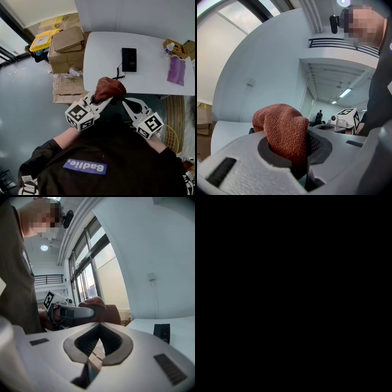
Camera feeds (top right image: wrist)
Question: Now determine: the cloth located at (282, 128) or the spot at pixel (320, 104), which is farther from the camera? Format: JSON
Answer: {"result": "spot at pixel (320, 104)"}

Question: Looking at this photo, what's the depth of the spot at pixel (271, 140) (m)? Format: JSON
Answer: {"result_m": 0.062}

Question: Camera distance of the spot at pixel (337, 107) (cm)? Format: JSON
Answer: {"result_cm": 442.0}

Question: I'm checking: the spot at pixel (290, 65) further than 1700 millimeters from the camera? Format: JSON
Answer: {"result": false}

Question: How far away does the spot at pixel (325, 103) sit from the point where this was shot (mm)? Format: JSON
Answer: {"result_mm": 4837}

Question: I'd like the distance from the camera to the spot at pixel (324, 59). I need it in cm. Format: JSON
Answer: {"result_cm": 109.7}

